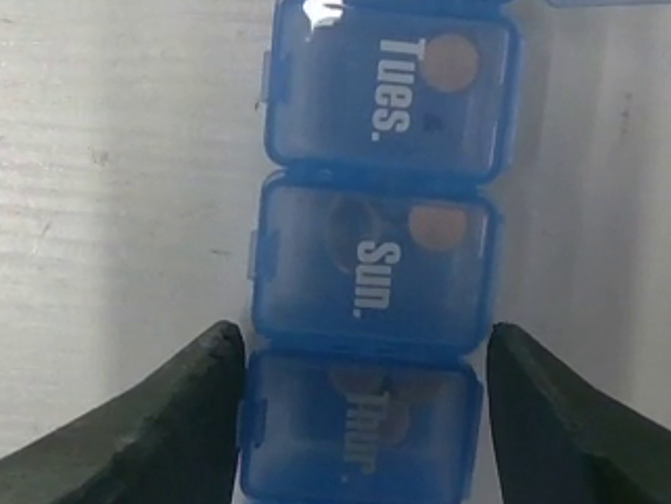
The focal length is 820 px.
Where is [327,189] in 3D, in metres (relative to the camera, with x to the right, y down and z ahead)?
(-0.001, -0.010, 0.130)

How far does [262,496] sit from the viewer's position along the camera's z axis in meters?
0.14

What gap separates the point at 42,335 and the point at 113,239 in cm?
2.3

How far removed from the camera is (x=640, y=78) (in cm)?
14.8

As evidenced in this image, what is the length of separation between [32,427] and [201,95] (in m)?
0.07

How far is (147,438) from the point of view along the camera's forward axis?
0.301 feet

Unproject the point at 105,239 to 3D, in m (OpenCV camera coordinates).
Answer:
(-0.042, -0.002, 0.153)

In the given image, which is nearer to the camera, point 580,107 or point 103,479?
point 103,479

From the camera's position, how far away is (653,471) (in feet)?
0.26

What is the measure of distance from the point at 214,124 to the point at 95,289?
0.126 feet

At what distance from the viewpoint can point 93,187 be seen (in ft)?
0.50

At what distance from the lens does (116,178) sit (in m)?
0.15

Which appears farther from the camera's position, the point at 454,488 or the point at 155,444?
the point at 454,488

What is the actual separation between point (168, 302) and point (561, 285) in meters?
0.07

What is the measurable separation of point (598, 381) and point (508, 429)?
0.04m

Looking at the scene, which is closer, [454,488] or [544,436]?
[544,436]

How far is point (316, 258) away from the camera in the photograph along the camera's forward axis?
13.2cm

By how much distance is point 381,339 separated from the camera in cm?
13.4

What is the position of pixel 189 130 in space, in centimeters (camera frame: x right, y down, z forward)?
(-2.7, -2.2, 15.0)

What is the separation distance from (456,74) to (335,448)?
65 millimetres

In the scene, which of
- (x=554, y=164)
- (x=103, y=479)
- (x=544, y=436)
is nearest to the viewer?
(x=103, y=479)

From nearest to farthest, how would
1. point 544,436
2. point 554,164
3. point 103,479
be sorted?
point 103,479, point 544,436, point 554,164

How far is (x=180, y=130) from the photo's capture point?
0.15 m
